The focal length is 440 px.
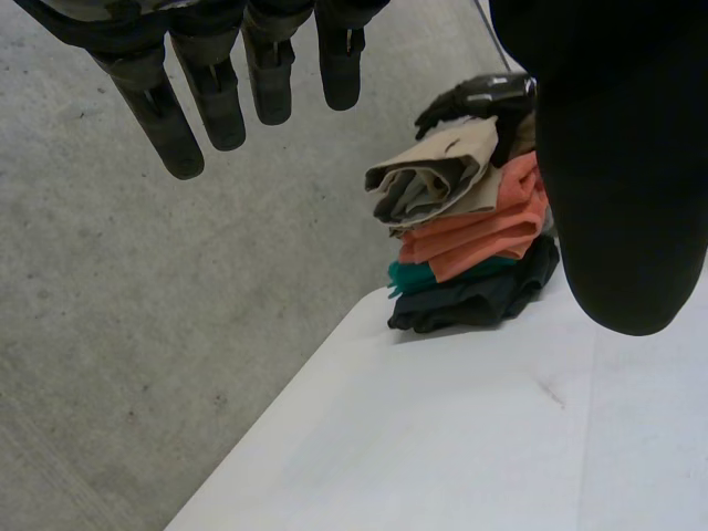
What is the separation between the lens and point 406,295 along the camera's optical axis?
0.683m

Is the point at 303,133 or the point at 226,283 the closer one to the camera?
the point at 226,283

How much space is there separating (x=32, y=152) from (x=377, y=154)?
0.845 m

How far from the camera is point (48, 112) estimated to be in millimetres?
638

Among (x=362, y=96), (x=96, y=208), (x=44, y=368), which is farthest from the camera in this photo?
(x=362, y=96)

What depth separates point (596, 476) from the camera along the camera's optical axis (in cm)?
31.6

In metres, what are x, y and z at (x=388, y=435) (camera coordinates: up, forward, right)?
(-0.189, 0.493, 0.038)

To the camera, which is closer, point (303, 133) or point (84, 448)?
point (84, 448)

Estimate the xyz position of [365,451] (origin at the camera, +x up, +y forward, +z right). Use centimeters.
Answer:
(-20.7, 49.0, 1.2)

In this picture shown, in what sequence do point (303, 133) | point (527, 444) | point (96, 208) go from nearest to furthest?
point (527, 444)
point (96, 208)
point (303, 133)

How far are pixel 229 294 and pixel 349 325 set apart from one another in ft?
0.842

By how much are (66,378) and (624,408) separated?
2.088 ft

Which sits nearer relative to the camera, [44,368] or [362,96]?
[44,368]

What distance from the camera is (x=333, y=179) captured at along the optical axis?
107.9cm

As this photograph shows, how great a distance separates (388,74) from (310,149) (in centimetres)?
57.1

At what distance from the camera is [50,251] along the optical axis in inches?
23.27

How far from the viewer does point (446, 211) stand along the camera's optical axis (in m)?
0.567

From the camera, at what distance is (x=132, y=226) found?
0.683 meters

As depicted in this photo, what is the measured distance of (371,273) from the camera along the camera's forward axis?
1.088 meters

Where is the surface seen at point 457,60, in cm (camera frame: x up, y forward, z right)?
(94.7, 195.6, 46.3)

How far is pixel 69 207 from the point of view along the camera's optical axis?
0.624 meters

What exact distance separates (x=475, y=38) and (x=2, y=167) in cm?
226.2

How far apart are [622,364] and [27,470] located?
66.4 cm
